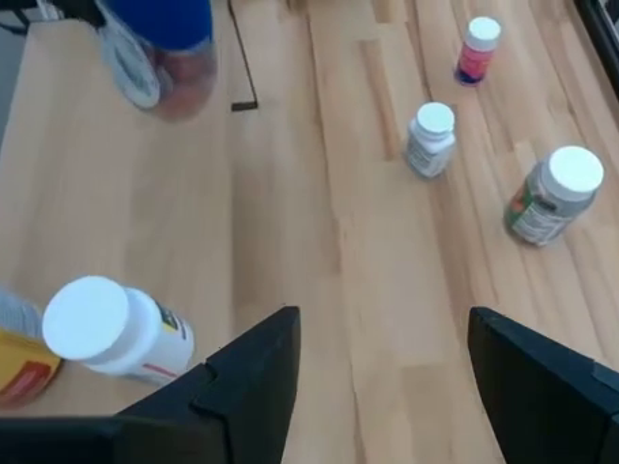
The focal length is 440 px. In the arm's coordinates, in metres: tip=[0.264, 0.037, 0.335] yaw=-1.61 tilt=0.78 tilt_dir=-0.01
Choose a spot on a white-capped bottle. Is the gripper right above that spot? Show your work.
White-capped bottle: pixel (427, 148)
Spot straight below the gripper: (368, 415)
Offset right in the picture: about 0.068 m
Offset up in the picture: about 0.268 m
Picture right, in the arm's axes = (cos(yaw), sin(yaw)) = (cos(-1.61), sin(-1.61)) = (-0.039, -0.999)
Picture up, in the arm's axes = (-sin(yaw), cos(yaw)) = (0.999, -0.039)
Move = offset right * picture right + offset up * picture up = 0.068 * (-0.039, -0.999) + 0.268 * (0.999, -0.039) = (0.265, -0.078) m
Goal = tip + move = (0.264, 0.037) + (0.265, -0.078) = (0.529, -0.041) m
Distance to move = sqrt(0.265^2 + (-0.078)^2) = 0.276 m
Lined up (within 0.02 m)? 0.276 >= 0.02, so no
